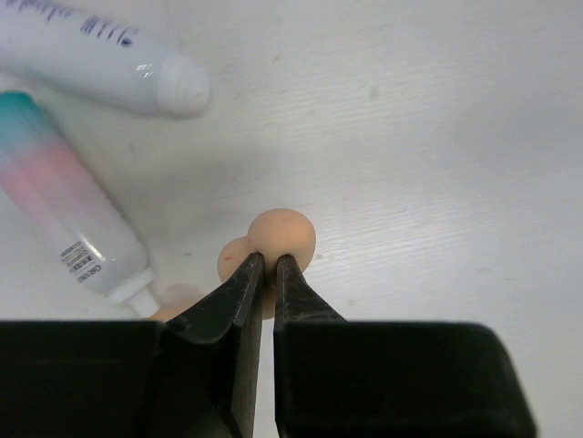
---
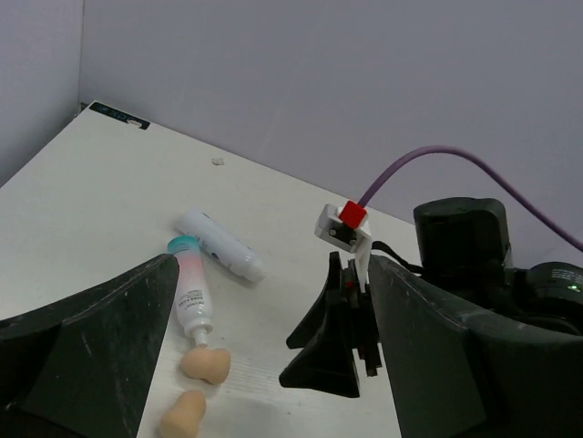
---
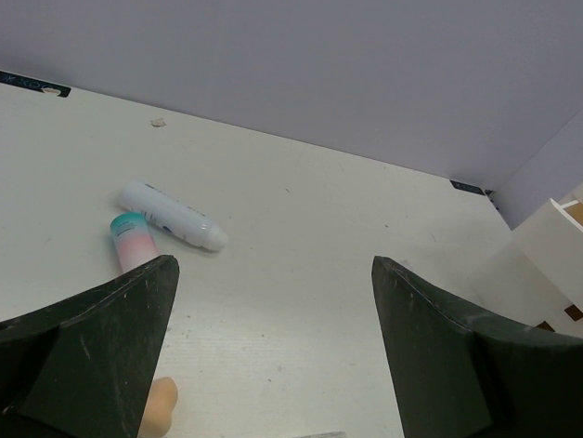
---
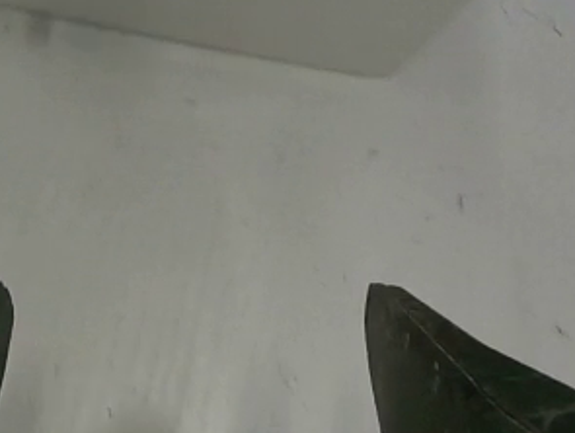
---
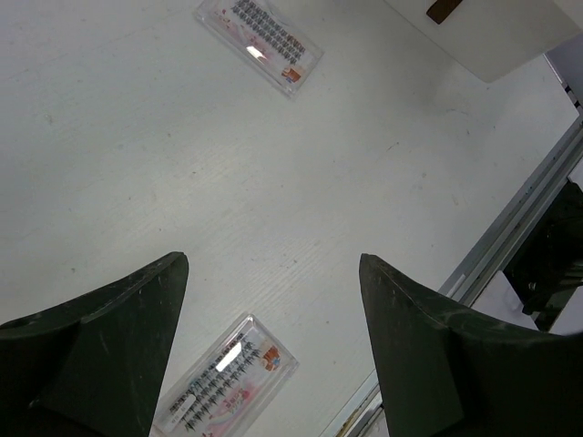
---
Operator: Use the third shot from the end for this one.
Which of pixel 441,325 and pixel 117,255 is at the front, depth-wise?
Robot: Pixel 441,325.
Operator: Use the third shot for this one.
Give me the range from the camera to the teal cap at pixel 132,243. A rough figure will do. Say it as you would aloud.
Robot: Four hundred thirty-one millimetres.
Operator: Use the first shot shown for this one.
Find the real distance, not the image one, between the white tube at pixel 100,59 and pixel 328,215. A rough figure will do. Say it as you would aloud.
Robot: One hundred sixty-nine millimetres.
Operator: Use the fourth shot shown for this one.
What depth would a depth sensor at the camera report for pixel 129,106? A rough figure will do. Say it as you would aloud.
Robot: Two hundred fifteen millimetres.
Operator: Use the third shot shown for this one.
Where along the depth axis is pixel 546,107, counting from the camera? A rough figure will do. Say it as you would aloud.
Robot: Eight hundred thirty-six millimetres.
